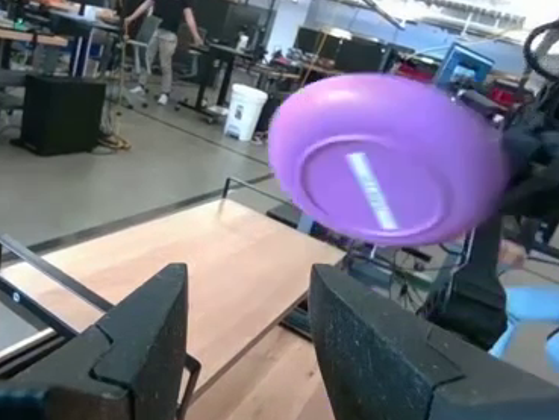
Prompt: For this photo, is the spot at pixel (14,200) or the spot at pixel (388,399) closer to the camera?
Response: the spot at pixel (388,399)

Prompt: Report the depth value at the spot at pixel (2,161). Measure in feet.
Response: 10.7 feet

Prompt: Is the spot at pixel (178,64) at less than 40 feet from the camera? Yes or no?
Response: yes

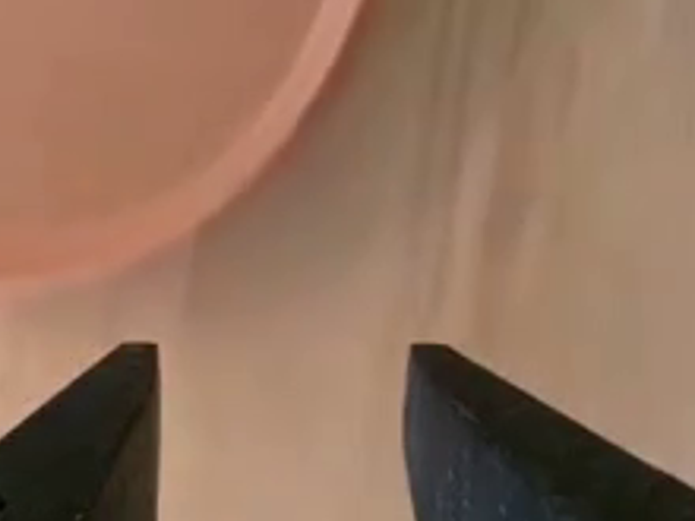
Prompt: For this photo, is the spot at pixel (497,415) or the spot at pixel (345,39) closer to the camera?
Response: the spot at pixel (497,415)

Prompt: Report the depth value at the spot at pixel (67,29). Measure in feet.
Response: 0.8 feet

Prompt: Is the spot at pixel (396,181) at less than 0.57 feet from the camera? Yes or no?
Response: no

